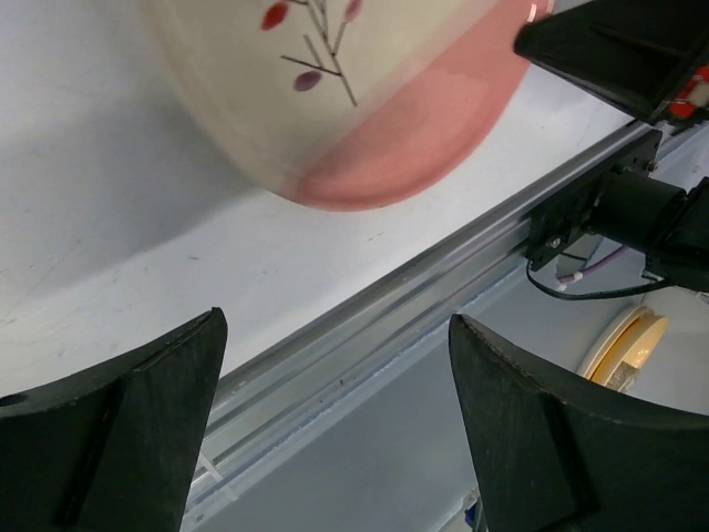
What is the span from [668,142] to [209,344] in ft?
1.78

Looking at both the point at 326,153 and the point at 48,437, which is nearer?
the point at 48,437

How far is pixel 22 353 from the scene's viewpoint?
16.5 centimetres

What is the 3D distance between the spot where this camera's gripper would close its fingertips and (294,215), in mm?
81

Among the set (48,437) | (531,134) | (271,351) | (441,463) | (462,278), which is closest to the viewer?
(48,437)

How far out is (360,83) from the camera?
0.652 feet

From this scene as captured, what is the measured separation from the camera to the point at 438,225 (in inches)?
11.44

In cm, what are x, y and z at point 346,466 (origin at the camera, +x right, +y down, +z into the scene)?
(-0.6, 17.0, 37.2)

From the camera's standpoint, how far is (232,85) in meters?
0.17

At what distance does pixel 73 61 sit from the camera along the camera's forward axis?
0.435 feet

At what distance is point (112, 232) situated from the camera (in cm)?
16.4

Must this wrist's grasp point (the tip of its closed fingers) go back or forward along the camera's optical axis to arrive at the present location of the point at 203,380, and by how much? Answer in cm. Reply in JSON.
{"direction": "back", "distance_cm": 2.2}

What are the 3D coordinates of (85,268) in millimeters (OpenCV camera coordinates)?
(-102, 0, 164)

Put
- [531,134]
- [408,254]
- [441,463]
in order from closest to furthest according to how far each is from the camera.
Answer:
1. [408,254]
2. [531,134]
3. [441,463]

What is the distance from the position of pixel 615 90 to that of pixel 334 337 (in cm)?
20.3

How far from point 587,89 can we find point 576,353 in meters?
0.55

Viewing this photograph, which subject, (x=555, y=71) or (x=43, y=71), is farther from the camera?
(x=555, y=71)

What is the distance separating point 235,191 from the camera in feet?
0.61

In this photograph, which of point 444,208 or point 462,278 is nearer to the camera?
point 444,208

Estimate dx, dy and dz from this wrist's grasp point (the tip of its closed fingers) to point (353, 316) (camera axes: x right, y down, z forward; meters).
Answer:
(0.007, 0.013, 0.130)

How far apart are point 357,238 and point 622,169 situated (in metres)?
0.29

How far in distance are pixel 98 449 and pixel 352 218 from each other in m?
0.18

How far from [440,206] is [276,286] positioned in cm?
12.1

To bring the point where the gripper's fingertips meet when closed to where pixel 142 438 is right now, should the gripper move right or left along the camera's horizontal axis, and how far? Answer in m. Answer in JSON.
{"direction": "left", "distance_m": 0.039}

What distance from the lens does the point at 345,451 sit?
35.6 centimetres

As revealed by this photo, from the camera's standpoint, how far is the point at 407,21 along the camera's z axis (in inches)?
7.77

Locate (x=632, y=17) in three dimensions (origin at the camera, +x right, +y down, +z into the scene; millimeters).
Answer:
(131, -118, 201)
